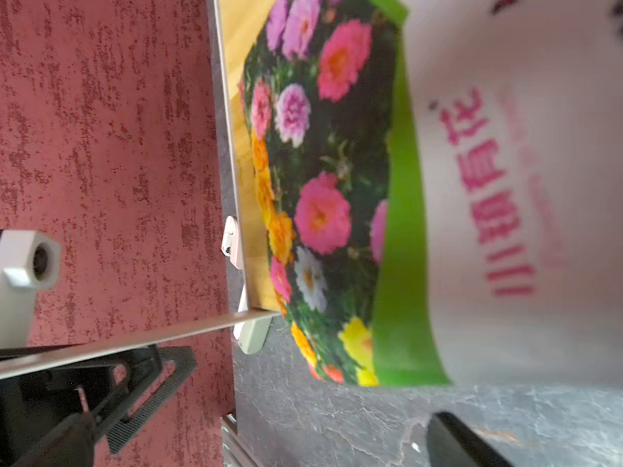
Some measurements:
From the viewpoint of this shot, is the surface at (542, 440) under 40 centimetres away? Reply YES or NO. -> YES
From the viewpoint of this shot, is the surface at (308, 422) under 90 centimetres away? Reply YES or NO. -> YES
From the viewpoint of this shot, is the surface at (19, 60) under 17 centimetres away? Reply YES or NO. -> NO
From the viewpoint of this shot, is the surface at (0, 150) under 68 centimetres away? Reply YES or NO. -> YES
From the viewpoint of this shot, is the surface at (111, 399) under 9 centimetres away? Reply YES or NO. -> NO
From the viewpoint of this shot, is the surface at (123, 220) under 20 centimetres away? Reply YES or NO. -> NO
